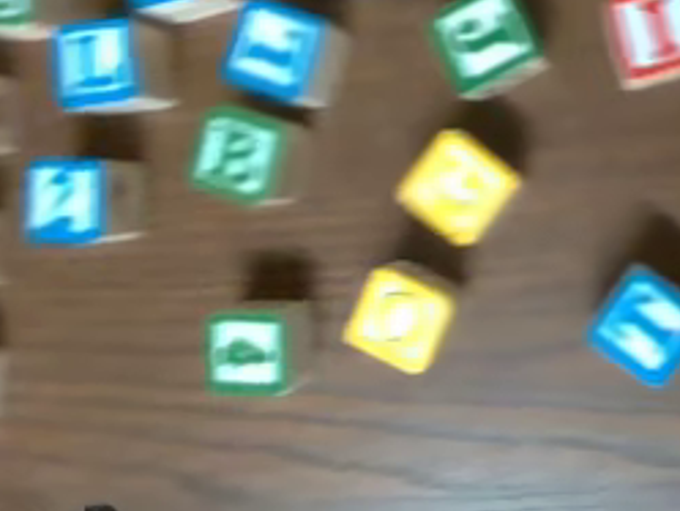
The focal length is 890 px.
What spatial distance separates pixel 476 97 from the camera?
30.9cm

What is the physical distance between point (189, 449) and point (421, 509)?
3.86 inches

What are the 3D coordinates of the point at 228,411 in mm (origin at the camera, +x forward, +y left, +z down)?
(371, 43, 62)

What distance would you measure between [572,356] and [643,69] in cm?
11.0

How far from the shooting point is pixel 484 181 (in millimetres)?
301

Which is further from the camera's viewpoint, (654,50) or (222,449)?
(222,449)

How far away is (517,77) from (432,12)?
0.045 m

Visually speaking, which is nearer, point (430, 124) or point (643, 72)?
point (643, 72)

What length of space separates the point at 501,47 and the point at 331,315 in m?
0.124

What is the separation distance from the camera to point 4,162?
393 millimetres

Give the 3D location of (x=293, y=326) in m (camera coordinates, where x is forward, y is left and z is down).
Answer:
(0.338, 0.016, 0.026)

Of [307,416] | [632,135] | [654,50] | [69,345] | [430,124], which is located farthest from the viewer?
[69,345]

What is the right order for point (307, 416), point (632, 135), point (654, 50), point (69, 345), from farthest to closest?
1. point (69, 345)
2. point (307, 416)
3. point (632, 135)
4. point (654, 50)

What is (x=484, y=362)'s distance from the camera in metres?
0.336

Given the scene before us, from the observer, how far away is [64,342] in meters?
0.392

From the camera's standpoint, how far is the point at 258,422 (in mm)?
368

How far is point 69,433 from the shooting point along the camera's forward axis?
1.294ft

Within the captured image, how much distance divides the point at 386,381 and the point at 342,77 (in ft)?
0.388

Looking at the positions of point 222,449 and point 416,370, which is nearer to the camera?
point 416,370

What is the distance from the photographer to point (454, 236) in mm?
305

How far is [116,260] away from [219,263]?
44mm

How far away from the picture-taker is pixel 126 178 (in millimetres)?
362

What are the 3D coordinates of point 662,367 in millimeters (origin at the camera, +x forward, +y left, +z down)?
(287, -109, 38)
